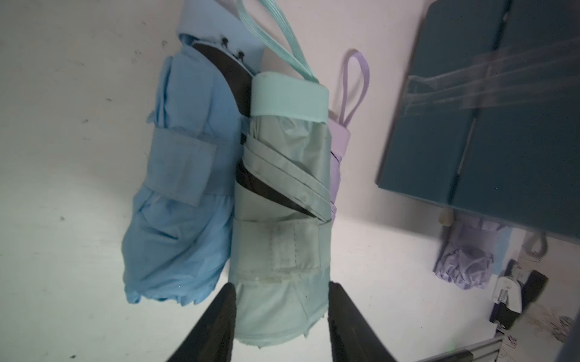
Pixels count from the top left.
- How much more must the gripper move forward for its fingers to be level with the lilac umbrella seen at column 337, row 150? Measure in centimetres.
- 10.7 centimetres along the approach axis.
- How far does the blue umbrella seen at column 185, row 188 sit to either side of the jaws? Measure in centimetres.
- For the blue umbrella seen at column 185, row 188: 5.2 centimetres to the left.
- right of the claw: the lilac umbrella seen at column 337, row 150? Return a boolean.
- true
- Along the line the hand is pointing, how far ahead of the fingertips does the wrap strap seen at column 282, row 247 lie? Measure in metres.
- Around 0.027 metres to go.
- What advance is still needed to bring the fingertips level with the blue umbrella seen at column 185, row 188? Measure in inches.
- Close to 1.1 inches.
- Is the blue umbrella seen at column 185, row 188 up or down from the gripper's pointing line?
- To aim directly at the blue umbrella seen at column 185, row 188, the end effector must shift, in its own frame, up.
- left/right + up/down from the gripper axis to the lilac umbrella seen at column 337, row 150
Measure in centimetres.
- The in-plane displacement from the gripper axis to the lilac umbrella seen at column 337, row 150 amounts to 4.5 centimetres to the right and 2.8 centimetres up.
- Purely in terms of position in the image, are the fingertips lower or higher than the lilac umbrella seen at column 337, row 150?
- In the image, the fingertips appear lower than the lilac umbrella seen at column 337, row 150.
